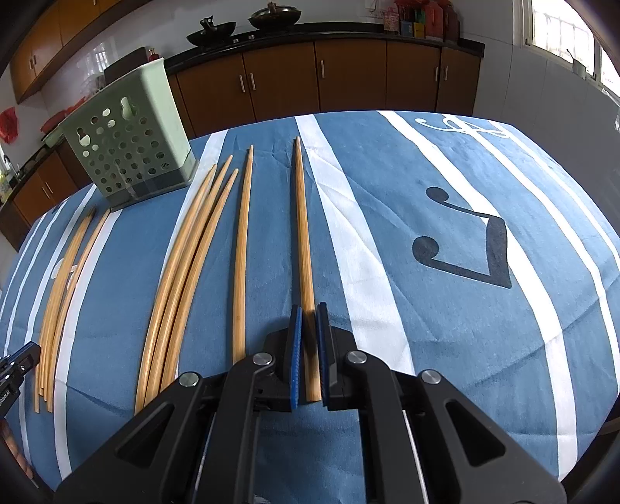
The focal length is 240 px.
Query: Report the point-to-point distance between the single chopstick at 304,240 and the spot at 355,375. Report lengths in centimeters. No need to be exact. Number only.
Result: 10
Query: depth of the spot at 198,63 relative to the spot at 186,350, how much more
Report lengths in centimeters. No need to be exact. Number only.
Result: 73
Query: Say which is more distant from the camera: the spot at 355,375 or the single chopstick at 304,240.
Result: single chopstick at 304,240
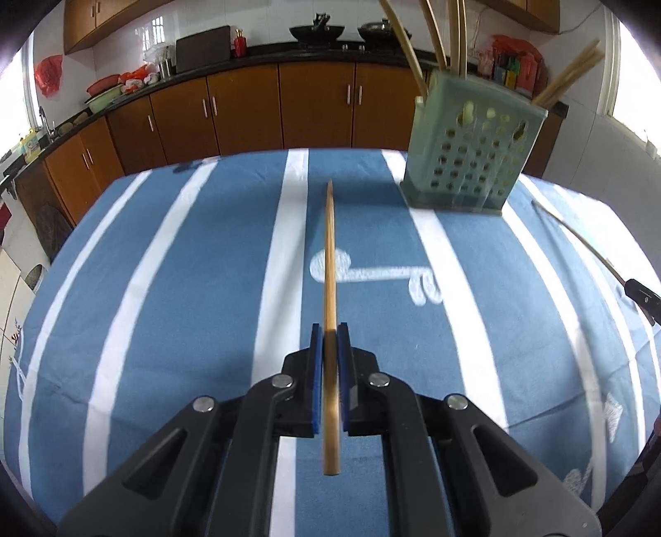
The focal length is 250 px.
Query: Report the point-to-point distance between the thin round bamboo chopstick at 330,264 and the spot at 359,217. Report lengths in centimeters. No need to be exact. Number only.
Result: 9
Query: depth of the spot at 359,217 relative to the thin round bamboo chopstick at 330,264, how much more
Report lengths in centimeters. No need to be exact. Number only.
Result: 7
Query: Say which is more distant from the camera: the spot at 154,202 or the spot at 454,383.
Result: spot at 154,202
